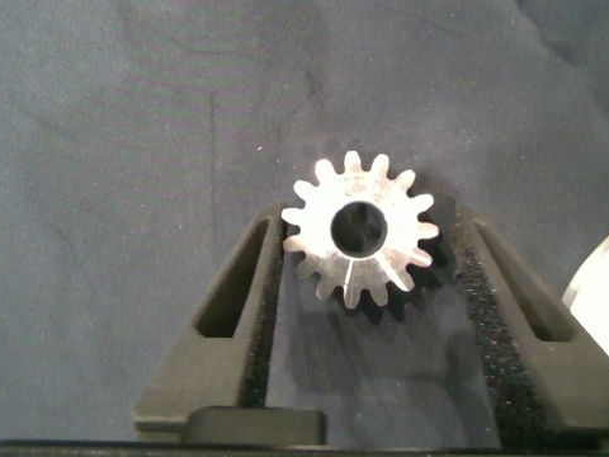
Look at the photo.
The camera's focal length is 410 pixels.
- Distance between the surface at x=341, y=208 and the surface at x=410, y=354 please
Report lengths in centimetres. Reply in plain English.
- Straight-line distance, the surface at x=341, y=208 to the surface at x=410, y=354: 5.6 cm.
- What's the camera depth reading for the surface at x=411, y=93 in centimetres? Answer in a sentence.
- The distance between the lens and the surface at x=411, y=93 is 13.0 cm.
- How far from the surface at x=586, y=220 is the surface at x=308, y=329 in centimetres? Answer in a sentence.
- The straight-line distance between the surface at x=308, y=329 and the surface at x=586, y=220 is 9.7 cm.
